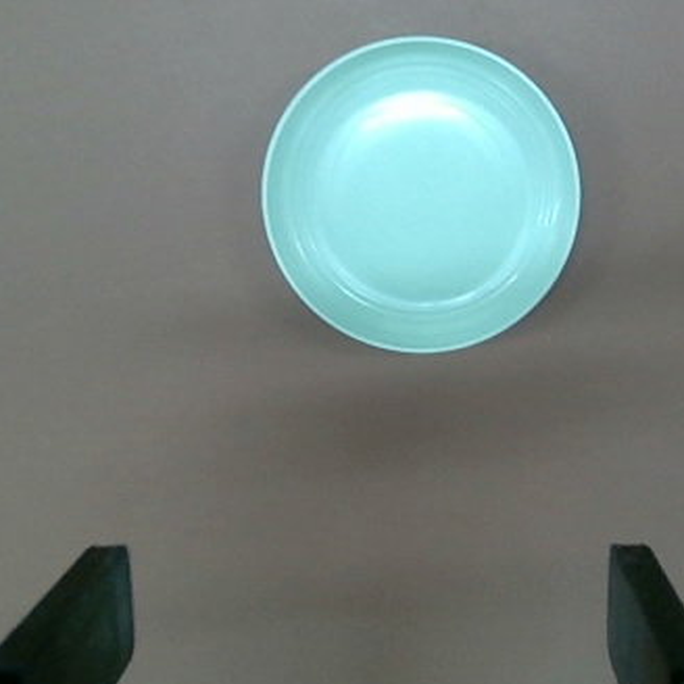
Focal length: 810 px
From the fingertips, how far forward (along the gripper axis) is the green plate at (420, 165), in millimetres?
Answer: about 365 millimetres
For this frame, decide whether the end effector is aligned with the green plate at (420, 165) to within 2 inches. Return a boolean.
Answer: false
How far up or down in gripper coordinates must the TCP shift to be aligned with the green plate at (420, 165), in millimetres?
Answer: up: 89 millimetres
